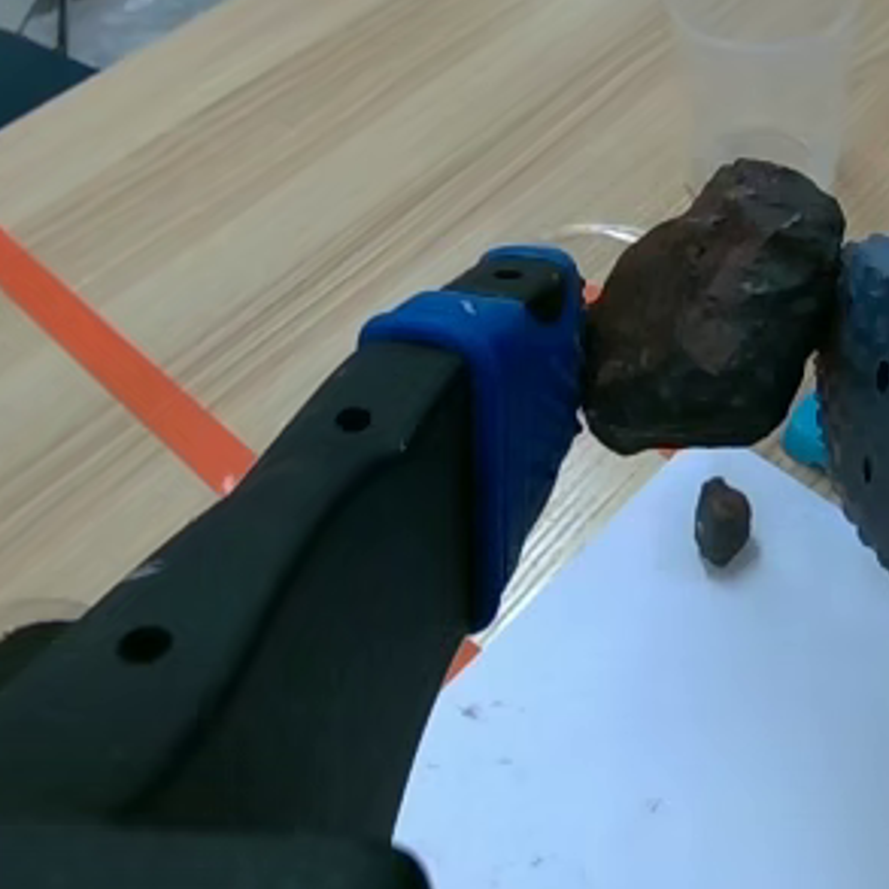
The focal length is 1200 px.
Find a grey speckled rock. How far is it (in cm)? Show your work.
Location: (711, 317)
Endpoints: (645, 447), (785, 168)
Size in the image = √((785 - 645)² + (447 - 168)²) = 312 px
Real size ≈ 4.0 cm
Depth = focal length × real size / size in the image = 1200 × 4.0 / 312 = 15.4 cm
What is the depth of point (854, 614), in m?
0.384
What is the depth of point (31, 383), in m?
0.474
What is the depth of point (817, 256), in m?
0.146
